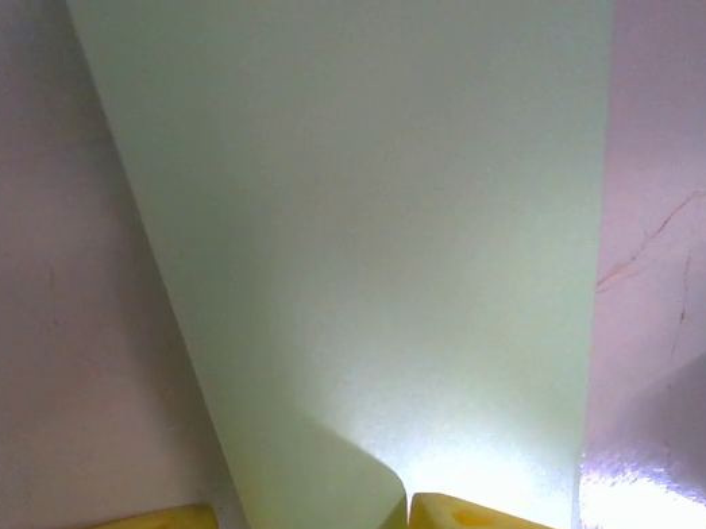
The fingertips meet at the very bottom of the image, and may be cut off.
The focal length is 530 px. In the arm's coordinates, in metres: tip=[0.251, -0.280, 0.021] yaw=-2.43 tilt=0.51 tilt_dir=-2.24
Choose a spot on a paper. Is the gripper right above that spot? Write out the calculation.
Paper: at (401, 270)
Going straight down, the gripper lands at: (295, 511)
Offset right in the picture ≈ 0.022 m
Offset up in the picture ≈ 0.041 m
Picture right, in the arm's axes = (cos(yaw), sin(yaw)) = (cos(-2.43), sin(-2.43)) = (-0.757, -0.653)
Picture up, in the arm's axes = (-sin(yaw), cos(yaw)) = (0.653, -0.757)
Move = offset right · picture right + offset up · picture up = 0.022 · (-0.757, -0.653) + 0.041 · (0.653, -0.757) = (0.010, -0.045) m
New position = tip + move = (0.251, -0.280) + (0.010, -0.045) = (0.261, -0.325) m
Length of the move = √(0.010² + (-0.045)²) = 0.046 m
Lined up (within 0.02 m)? 0.046 ≥ 0.02, so no
